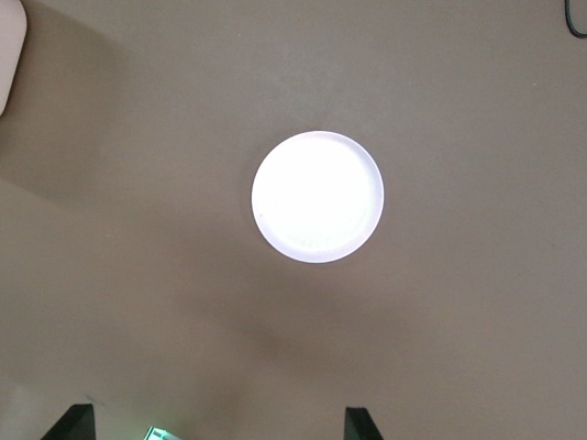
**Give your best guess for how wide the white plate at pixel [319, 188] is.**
approx. 185 mm

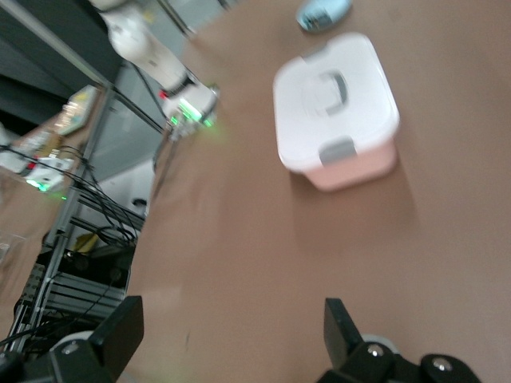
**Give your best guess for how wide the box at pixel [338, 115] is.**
approx. 236 mm

